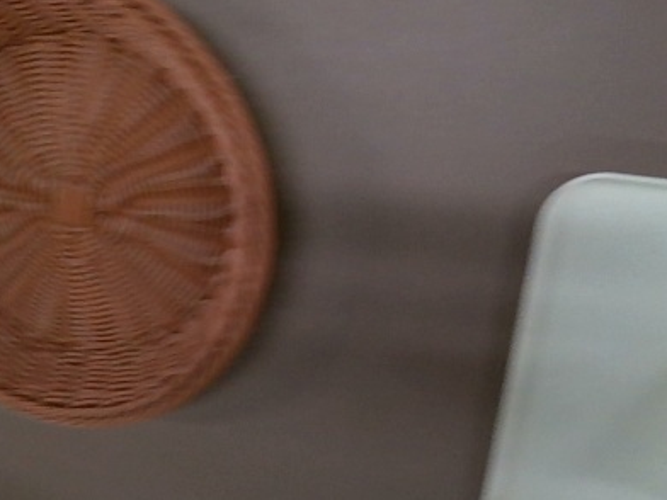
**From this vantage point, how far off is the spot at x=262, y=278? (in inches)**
16.1 inches

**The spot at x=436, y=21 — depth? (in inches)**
15.9 inches

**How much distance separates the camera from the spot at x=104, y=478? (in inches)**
20.2 inches

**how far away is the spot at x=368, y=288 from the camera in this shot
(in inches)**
17.4 inches

